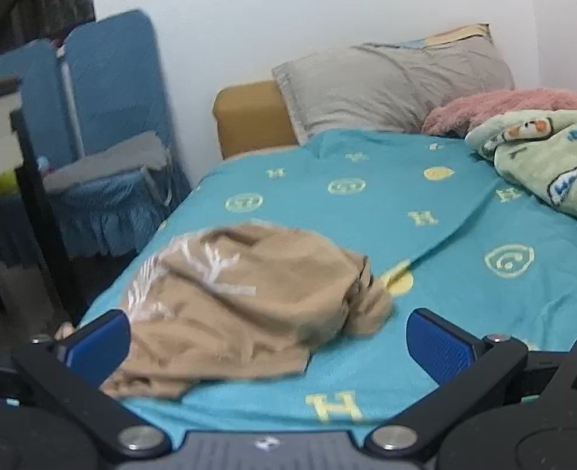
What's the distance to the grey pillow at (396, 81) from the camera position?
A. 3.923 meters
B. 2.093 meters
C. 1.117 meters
C
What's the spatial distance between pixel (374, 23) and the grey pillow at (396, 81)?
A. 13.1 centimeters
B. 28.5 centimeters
B
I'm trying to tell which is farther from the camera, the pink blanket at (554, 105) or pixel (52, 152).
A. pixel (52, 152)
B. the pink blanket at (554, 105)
A
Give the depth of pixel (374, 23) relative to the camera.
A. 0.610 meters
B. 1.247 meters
B
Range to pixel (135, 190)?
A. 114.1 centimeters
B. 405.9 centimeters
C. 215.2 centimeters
A
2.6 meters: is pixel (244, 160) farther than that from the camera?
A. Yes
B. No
B
